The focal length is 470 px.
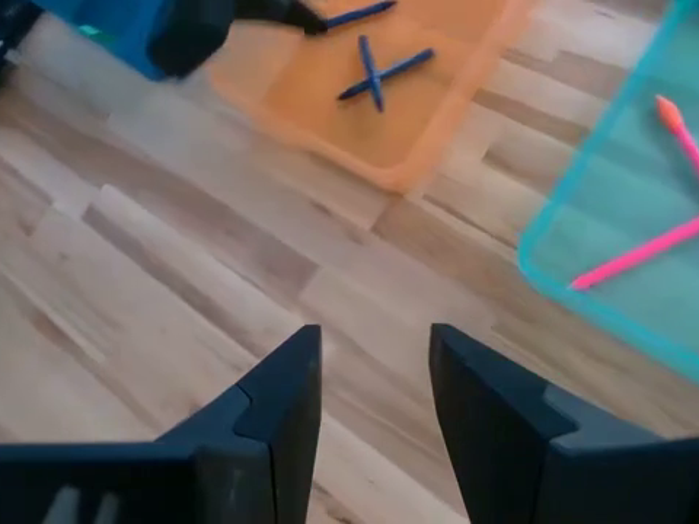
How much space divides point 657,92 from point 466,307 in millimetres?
214

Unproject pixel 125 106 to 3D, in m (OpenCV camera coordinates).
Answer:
(-0.225, -0.156, 0.468)

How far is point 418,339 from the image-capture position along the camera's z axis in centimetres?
35.0

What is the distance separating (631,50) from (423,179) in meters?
0.187

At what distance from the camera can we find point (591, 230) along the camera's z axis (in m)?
0.342

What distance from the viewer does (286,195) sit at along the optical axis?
40.4 cm

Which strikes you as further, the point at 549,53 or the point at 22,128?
the point at 22,128

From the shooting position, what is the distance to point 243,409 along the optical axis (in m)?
0.065

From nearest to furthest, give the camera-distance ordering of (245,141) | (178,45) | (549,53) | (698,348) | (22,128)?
(178,45)
(698,348)
(549,53)
(245,141)
(22,128)

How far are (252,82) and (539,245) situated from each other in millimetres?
293

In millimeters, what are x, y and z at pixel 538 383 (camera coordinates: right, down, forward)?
(30, 20, 77)

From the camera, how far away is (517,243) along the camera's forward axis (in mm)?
352

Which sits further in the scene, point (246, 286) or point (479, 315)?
point (246, 286)

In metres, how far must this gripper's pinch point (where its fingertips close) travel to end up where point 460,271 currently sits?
0.258

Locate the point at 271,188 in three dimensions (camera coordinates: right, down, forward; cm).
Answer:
(-6.8, -6.4, 40.9)

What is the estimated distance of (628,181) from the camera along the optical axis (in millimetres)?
344

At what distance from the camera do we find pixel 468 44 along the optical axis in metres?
0.401

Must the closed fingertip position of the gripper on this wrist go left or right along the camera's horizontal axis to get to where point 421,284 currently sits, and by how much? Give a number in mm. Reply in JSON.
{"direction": "right", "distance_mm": 47}

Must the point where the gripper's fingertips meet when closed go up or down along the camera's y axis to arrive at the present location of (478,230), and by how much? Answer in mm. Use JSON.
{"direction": "up", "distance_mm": 43}

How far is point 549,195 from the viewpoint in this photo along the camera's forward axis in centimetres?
35.5

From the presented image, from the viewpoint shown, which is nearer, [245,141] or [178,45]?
[178,45]

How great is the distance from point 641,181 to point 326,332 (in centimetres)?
25.5

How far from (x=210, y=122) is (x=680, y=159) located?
38.4cm

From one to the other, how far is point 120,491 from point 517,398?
55 mm

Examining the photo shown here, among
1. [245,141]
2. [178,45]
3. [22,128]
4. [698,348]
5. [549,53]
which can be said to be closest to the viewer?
[178,45]

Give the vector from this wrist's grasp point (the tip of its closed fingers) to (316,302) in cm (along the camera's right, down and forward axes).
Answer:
(-3.4, 1.3, 26.6)

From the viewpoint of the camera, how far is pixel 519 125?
1.225 feet
